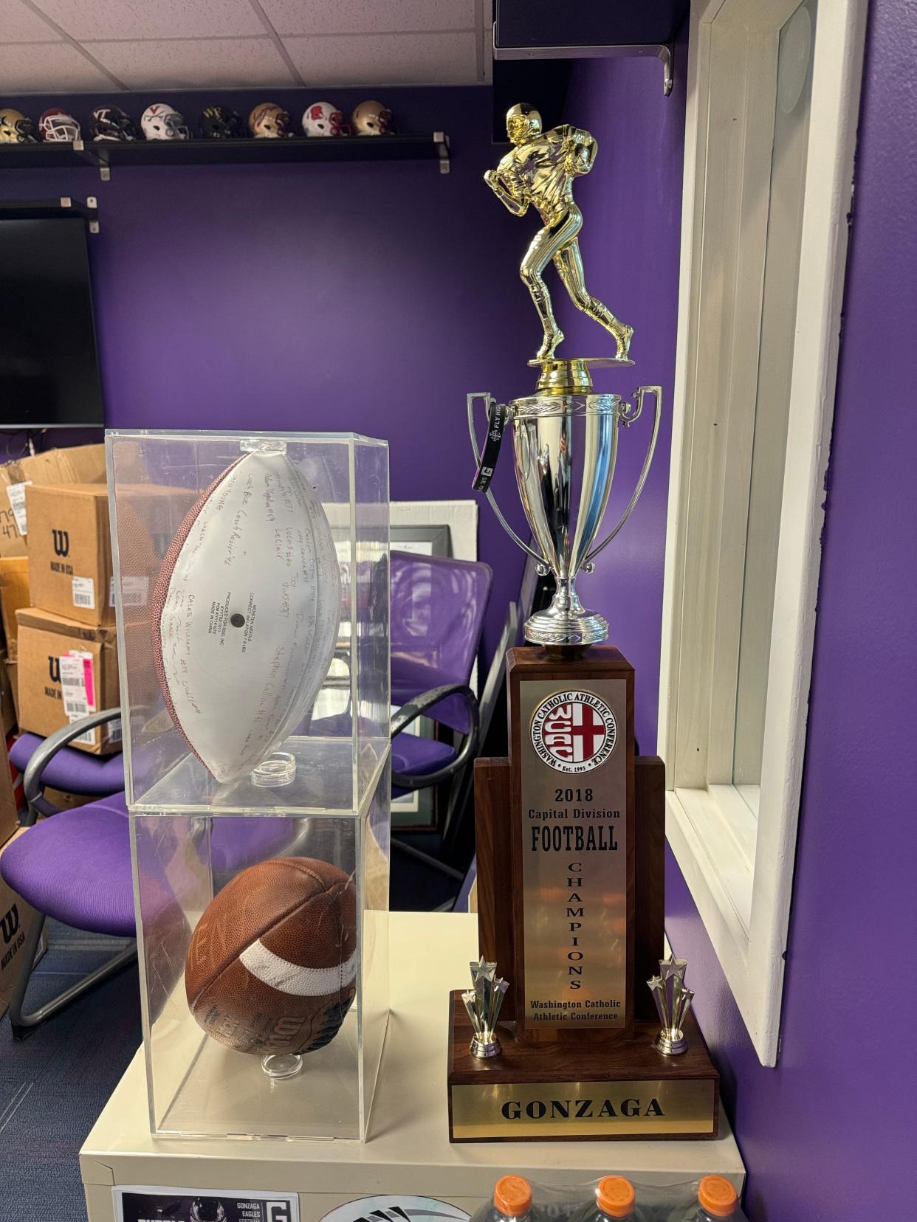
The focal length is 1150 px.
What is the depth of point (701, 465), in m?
1.046
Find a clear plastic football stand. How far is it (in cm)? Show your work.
Location: (273, 792)
Opposite edges: (244, 435), (263, 1134)
Size in pixels = √((263 - 244)² + (1134 - 435)²) = 699 px
Real size ≈ 62.3 cm
Distance from the camera = focal length × real size / size in pixels = 1150 × 62.3 / 699 = 102.5 cm
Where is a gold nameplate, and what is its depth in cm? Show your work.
Location: (575, 856)
Opposite edges: (572, 679), (575, 1029)
Size in pixels = √((575 - 572)² + (1029 - 679)²) = 350 px
Real size ≈ 29.8 cm
Distance from the camera = focal length × real size / size in pixels = 1150 × 29.8 / 350 = 97.9 cm
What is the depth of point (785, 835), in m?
0.782
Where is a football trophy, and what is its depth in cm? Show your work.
Location: (566, 748)
Opposite edges: (529, 110), (581, 1136)
Size in pixels = √((581 - 529)² + (1136 - 110)²) = 1027 px
Real size ≈ 87.6 cm
Distance from the camera = focal length × real size / size in pixels = 1150 × 87.6 / 1027 = 98.1 cm
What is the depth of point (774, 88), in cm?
97.2
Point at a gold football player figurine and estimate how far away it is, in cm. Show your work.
Location: (557, 212)
Opposite edges: (523, 102), (619, 358)
Size in pixels = √((619 - 523)² + (358 - 102)²) = 273 px
Real size ≈ 23.4 cm
Distance from the camera = focal length × real size / size in pixels = 1150 × 23.4 / 273 = 98.6 cm
